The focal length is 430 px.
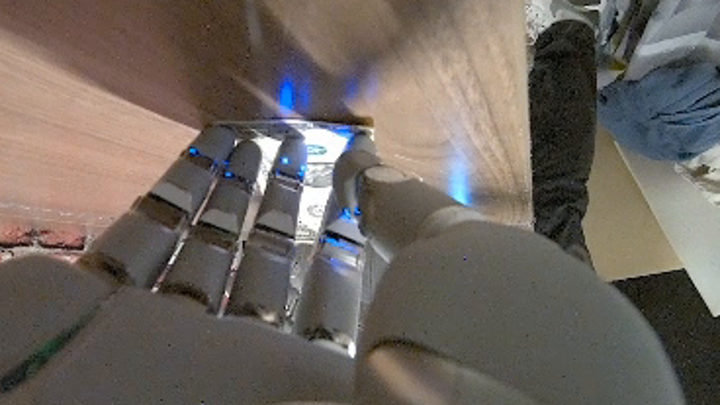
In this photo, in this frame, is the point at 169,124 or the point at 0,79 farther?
the point at 169,124

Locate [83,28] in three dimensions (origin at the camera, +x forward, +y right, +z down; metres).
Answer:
(0.101, -0.069, -0.040)

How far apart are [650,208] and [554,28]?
769 mm

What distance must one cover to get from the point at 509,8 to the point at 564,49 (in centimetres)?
113.0

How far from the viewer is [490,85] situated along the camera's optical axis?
143 mm

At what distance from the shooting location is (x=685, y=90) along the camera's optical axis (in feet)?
3.955

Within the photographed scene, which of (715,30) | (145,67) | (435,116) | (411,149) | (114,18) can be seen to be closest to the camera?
(114,18)

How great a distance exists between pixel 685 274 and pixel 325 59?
1.888 metres

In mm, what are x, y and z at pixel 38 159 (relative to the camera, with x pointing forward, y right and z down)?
(221, -179, -22)

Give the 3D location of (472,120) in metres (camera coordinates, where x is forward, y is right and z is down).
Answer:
(0.173, 0.041, -0.029)

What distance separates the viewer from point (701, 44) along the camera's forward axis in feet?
3.938

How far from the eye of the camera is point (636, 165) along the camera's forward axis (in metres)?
1.583

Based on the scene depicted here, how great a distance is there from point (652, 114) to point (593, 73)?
0.278 meters

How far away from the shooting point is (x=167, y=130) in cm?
17.7

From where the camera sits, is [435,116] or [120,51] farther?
[435,116]

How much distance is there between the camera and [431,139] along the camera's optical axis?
198 mm

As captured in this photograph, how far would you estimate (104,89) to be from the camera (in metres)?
0.135

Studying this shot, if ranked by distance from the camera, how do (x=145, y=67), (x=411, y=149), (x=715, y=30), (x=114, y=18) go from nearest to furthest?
(x=114, y=18), (x=145, y=67), (x=411, y=149), (x=715, y=30)

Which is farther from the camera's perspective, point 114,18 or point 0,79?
point 0,79

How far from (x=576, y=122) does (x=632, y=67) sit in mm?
354

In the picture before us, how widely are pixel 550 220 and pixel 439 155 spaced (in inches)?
38.42

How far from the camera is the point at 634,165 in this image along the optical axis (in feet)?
5.200

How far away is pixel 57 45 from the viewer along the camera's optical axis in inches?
4.26
